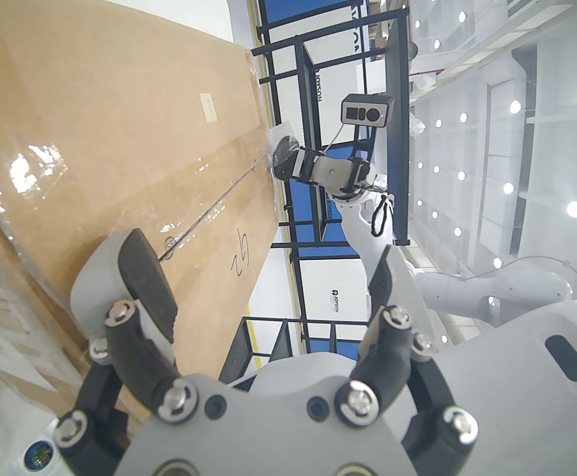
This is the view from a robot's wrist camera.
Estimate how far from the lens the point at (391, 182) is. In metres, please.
Depth: 1.064 m.
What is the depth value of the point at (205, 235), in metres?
The depth is 0.172 m.
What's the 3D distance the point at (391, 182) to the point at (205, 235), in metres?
Somewhere around 1.051 m.
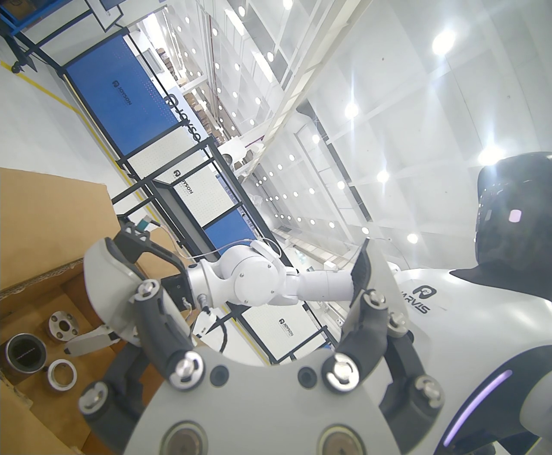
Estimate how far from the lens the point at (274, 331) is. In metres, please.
Depth: 3.526 m.
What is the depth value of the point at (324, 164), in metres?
The depth is 5.479 m.
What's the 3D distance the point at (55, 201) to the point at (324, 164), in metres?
Somewhere around 5.825 m.
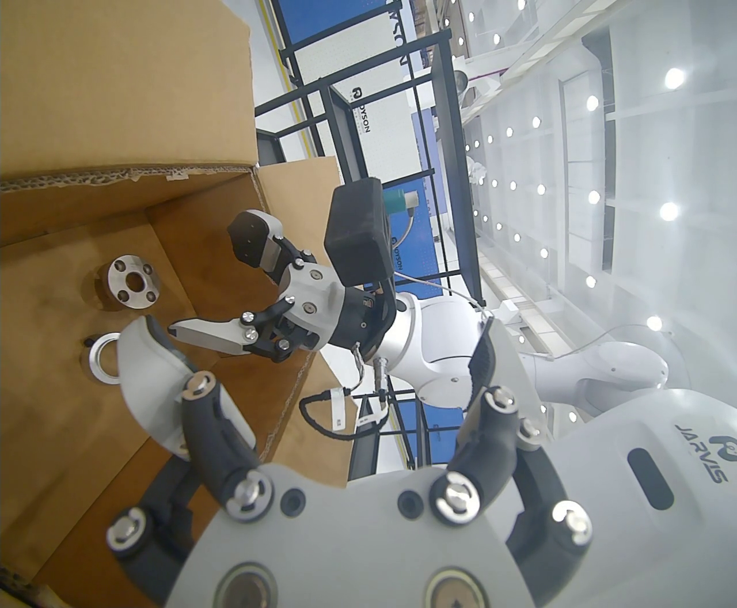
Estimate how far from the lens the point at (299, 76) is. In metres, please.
Depth: 2.576 m.
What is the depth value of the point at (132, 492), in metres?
The depth is 0.225 m.
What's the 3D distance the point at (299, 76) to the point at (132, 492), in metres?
Somewhere around 3.391 m.
